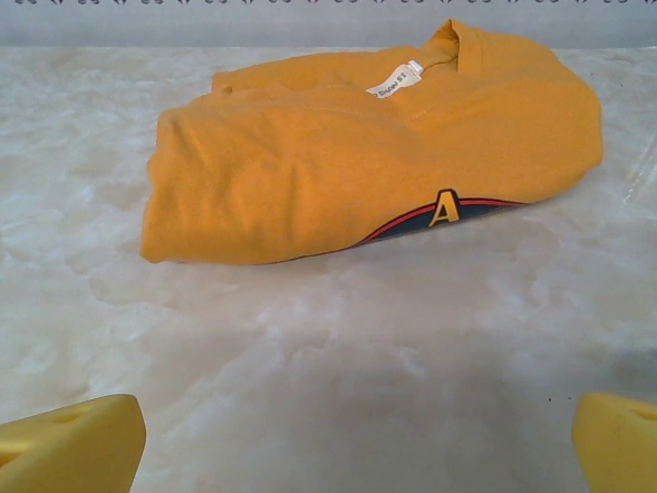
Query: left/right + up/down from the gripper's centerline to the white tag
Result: 3.0 cm right, 5.2 cm up.
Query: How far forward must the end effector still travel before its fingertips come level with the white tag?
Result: 21.6 cm.
